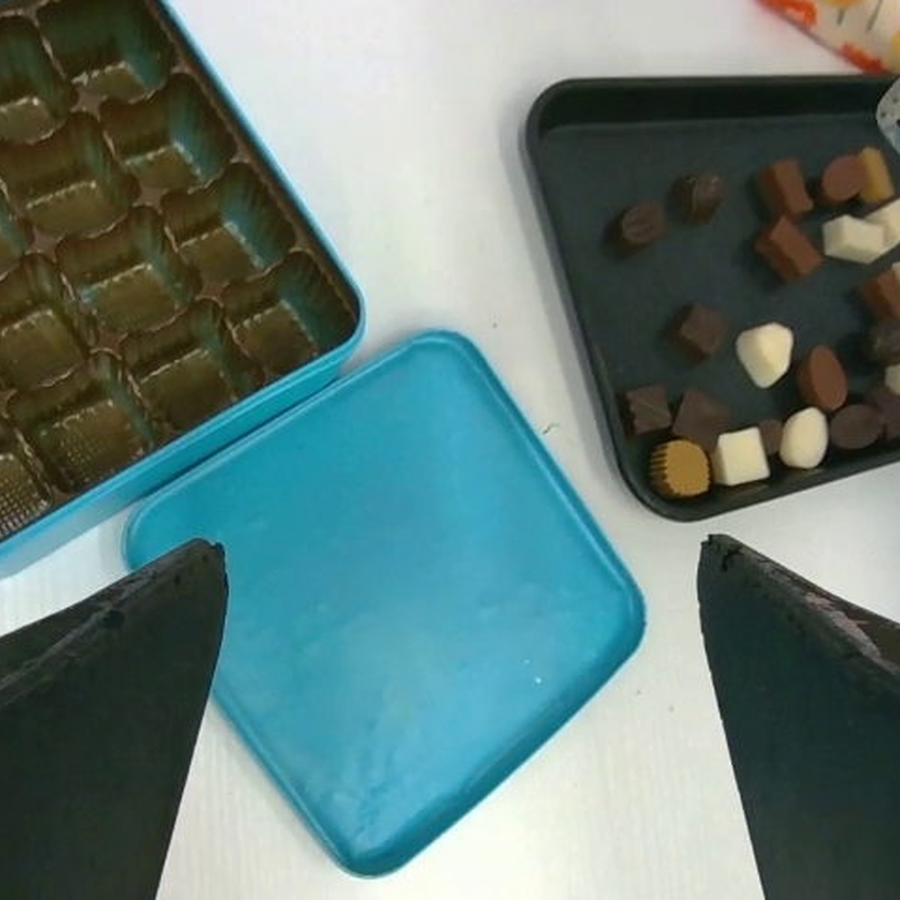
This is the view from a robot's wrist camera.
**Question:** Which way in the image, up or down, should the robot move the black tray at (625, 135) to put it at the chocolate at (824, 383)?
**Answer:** down

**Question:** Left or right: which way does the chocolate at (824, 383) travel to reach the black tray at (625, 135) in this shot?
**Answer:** left

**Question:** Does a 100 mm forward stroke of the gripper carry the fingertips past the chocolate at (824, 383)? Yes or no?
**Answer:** no

